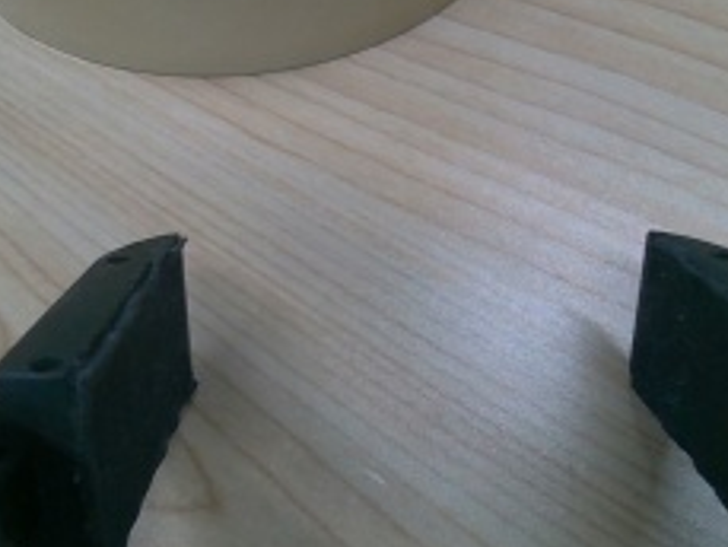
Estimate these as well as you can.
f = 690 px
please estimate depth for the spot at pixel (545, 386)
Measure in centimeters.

10.6 centimeters from the camera.

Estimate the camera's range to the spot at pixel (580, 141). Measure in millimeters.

Close to 127 millimeters.

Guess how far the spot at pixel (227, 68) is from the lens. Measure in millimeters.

The camera is 130 millimeters from the spot at pixel (227, 68).

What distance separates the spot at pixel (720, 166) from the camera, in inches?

About 4.9 inches.

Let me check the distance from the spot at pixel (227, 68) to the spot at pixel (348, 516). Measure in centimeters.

About 8.3 centimeters.

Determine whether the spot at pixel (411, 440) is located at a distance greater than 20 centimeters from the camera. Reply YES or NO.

NO

